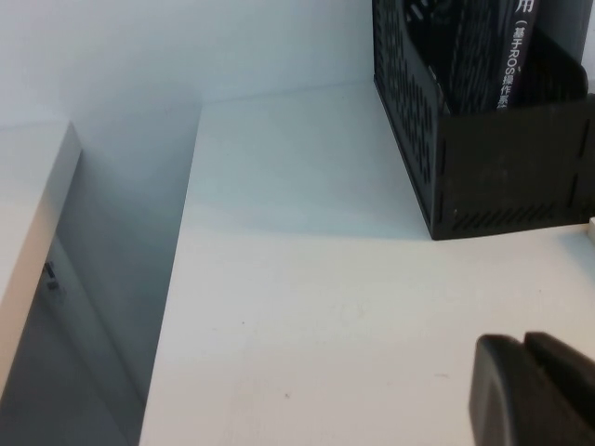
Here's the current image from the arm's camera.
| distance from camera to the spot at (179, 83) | 52.2 centimetres |
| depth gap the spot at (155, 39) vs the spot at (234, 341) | 18.6 centimetres |
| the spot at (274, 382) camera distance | 28.9 centimetres |
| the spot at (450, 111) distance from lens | 43.0 centimetres |
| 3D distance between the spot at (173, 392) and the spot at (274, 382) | 5.3 centimetres |
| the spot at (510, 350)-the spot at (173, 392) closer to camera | The spot at (510, 350) |
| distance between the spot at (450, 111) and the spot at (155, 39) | 26.2 centimetres |
